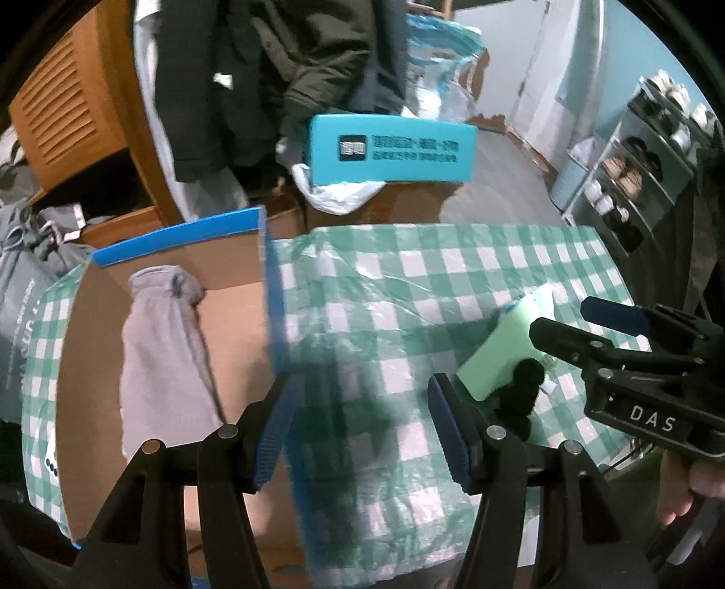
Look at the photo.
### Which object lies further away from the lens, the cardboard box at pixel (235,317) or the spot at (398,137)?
The spot at (398,137) is further.

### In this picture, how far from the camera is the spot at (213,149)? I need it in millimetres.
The spot at (213,149) sits about 420 mm away.

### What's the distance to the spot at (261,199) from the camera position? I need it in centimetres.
Roughly 75.3 cm from the viewpoint.

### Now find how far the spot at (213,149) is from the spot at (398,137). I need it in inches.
Estimated: 14.0 in.

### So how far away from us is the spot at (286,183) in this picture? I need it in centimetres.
I'd say 77.7 cm.

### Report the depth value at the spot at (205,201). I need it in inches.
That's 24.6 in.

